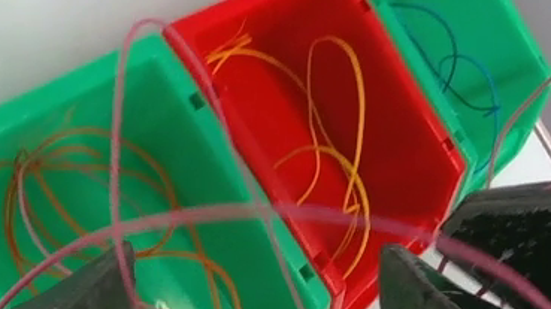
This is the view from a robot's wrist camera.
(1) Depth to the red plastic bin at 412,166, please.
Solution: About 34.2 cm.
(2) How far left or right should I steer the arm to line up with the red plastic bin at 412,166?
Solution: 9.2 cm to the right.
